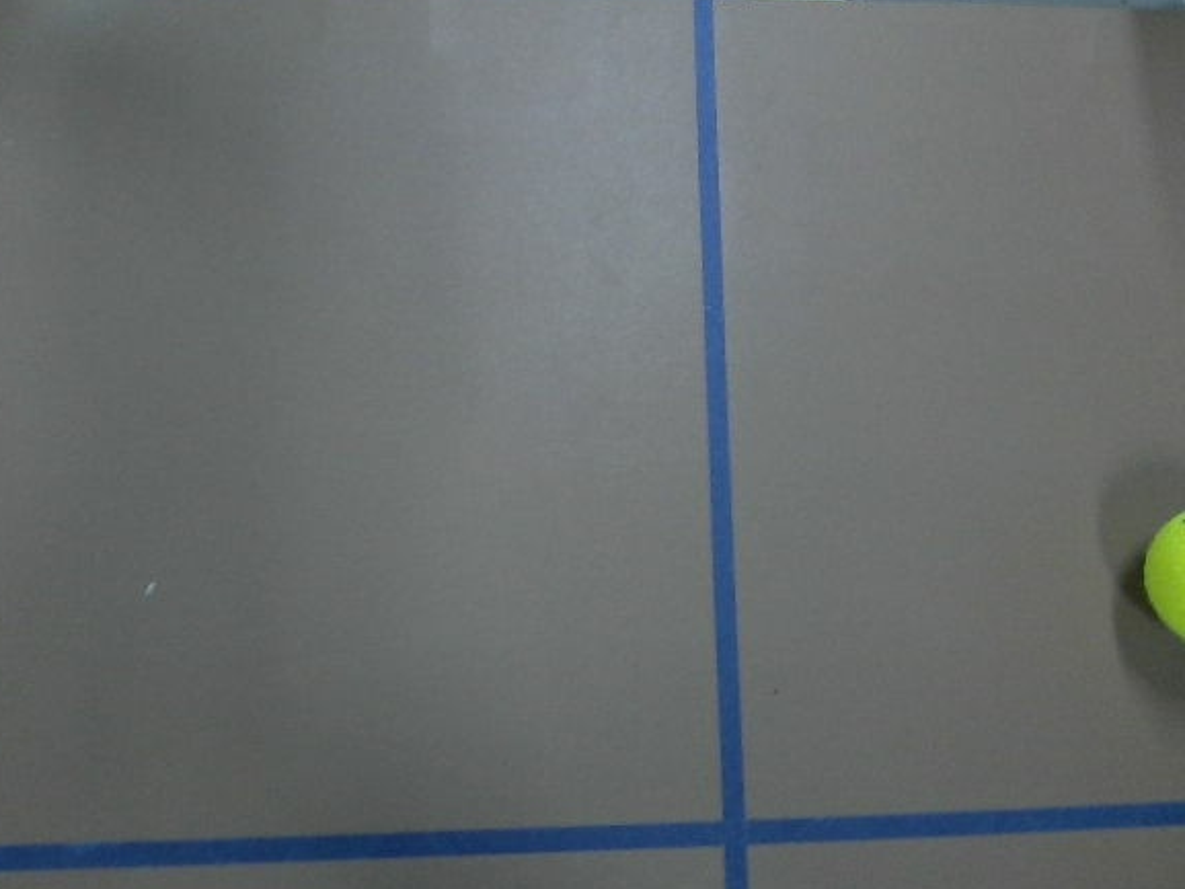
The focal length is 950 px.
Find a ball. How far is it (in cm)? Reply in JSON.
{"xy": [1165, 565], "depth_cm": 42.0}
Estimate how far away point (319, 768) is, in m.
0.402
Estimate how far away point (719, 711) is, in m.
0.417
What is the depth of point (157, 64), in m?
0.463
